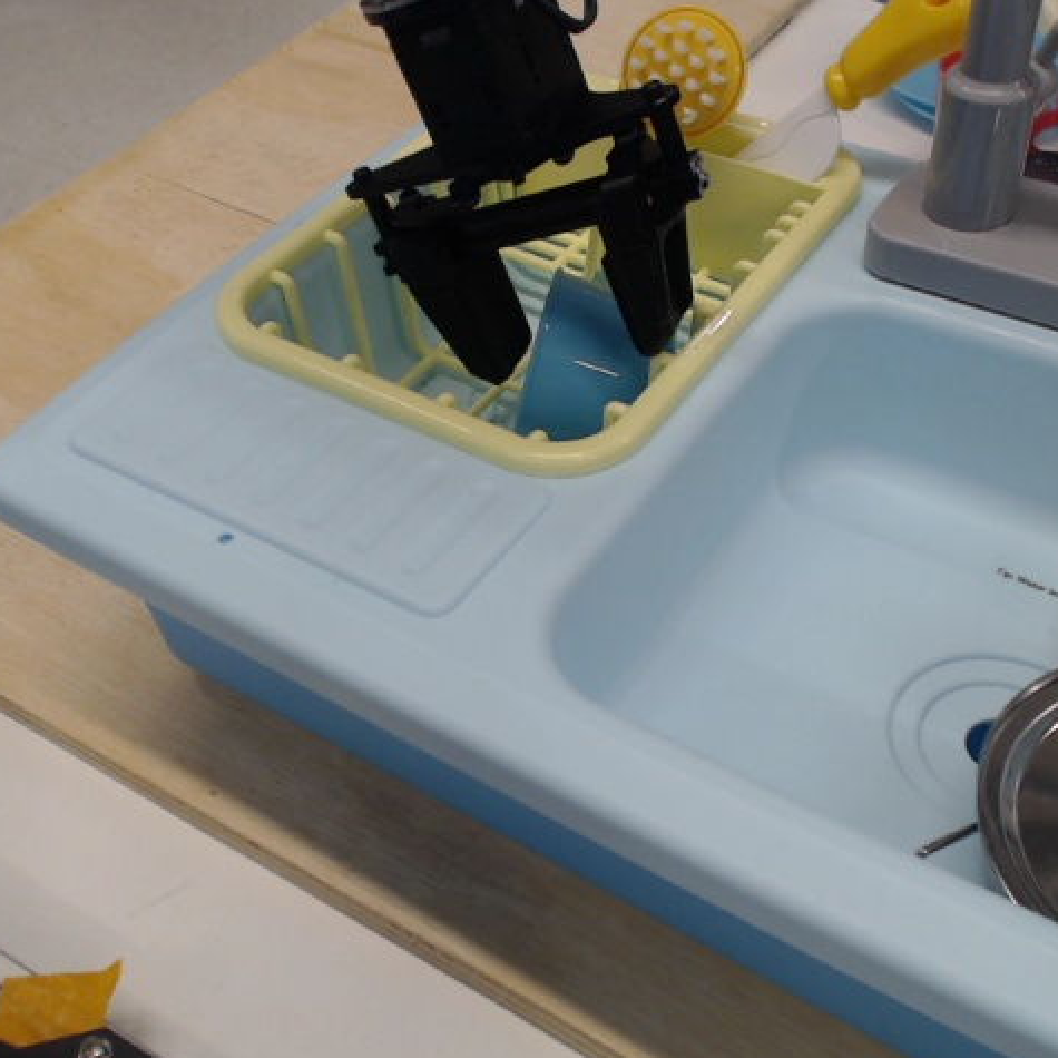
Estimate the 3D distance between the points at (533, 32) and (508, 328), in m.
0.09
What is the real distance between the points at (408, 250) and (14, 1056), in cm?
22.9
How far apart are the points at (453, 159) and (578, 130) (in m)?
0.04
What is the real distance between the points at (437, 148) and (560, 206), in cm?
3.6
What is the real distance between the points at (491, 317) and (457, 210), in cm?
3.3
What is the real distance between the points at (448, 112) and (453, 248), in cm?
4.4
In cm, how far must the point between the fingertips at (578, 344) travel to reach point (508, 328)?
2.8
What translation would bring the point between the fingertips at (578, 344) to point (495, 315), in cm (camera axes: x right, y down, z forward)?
-2.5, -1.0, 1.0
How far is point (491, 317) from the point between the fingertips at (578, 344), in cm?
2.9
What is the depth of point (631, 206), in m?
0.35
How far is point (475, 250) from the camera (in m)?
0.39
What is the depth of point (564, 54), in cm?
37.5
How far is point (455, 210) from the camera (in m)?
0.40
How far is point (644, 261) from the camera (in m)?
0.36
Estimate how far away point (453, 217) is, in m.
0.39
